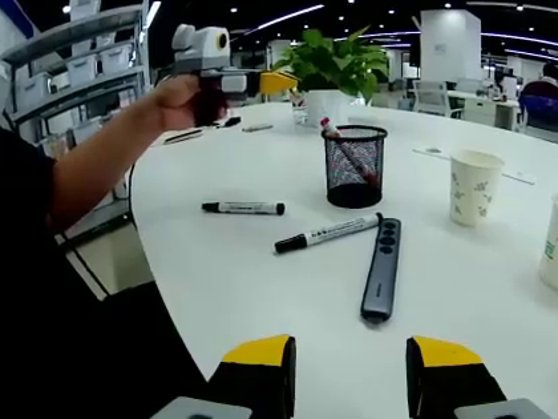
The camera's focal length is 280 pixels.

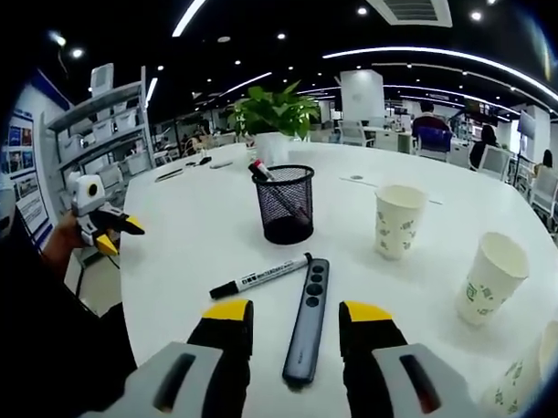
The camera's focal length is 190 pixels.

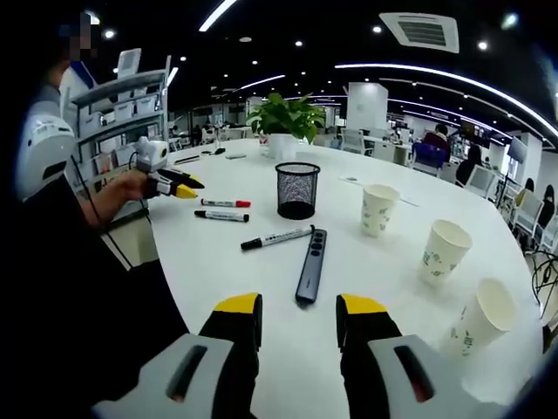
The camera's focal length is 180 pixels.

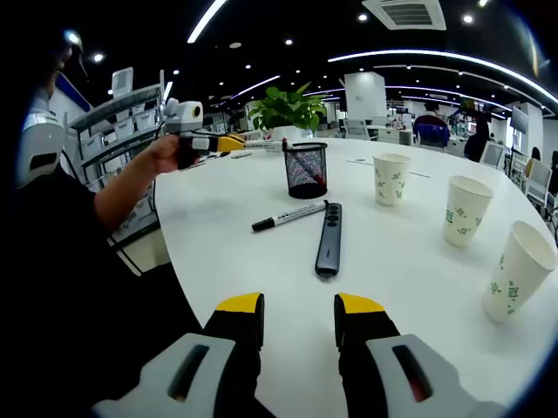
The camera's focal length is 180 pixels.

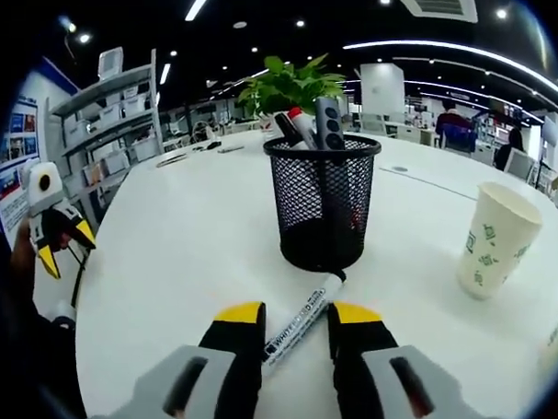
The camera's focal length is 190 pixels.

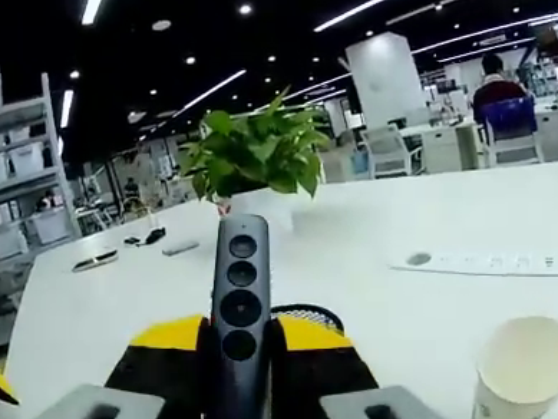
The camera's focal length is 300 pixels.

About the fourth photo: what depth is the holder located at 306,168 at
around 33.0 cm
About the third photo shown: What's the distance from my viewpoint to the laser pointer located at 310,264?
around 24.0 cm
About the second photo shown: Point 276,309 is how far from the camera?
around 18.1 cm
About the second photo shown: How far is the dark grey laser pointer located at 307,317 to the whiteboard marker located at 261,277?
around 7.7 cm
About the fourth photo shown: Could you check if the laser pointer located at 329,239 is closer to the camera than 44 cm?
yes
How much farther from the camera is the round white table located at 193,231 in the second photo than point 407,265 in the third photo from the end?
17.7 cm
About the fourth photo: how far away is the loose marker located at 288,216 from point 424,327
around 23.5 cm
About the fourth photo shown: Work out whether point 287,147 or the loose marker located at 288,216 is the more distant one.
point 287,147
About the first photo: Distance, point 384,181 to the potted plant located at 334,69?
around 48.0 cm
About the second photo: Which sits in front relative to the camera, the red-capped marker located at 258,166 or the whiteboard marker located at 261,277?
the whiteboard marker
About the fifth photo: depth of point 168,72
around 318.4 cm
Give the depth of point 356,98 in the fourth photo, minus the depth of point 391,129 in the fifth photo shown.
191.4 cm
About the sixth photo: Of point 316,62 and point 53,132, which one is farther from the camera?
point 316,62
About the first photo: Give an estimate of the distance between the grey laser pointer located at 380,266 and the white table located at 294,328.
around 9.4 cm
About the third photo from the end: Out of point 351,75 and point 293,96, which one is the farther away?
point 351,75
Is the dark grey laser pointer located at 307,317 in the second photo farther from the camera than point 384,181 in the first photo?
no
